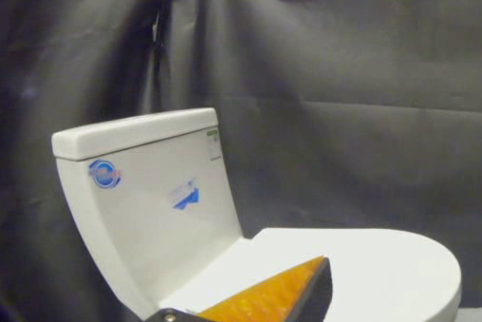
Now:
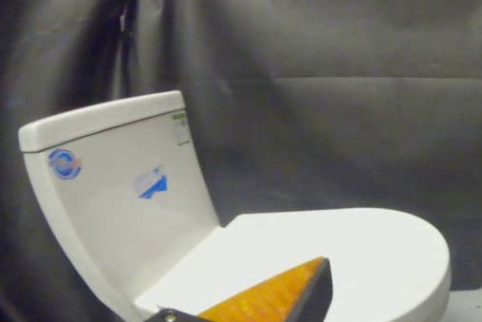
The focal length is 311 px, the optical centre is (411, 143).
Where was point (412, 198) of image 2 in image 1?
[427, 222]
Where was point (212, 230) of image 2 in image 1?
[235, 241]
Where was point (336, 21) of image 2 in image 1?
[365, 50]
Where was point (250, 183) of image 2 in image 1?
[274, 199]
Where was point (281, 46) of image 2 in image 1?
[311, 70]
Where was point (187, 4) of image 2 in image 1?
[218, 20]
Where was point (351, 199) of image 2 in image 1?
[368, 219]
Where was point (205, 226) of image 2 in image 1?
[229, 237]
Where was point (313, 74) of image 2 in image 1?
[341, 100]
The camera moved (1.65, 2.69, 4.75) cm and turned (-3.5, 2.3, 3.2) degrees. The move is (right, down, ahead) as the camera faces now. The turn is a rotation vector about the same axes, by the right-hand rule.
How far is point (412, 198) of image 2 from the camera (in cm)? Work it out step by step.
Match in image 1: (427, 222)
Lens distortion: too large to triangulate
Depth by eye ≈ 77.1 cm
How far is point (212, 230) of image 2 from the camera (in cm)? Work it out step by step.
Match in image 1: (235, 241)
Lens distortion: too large to triangulate
Depth by eye ≈ 49.7 cm
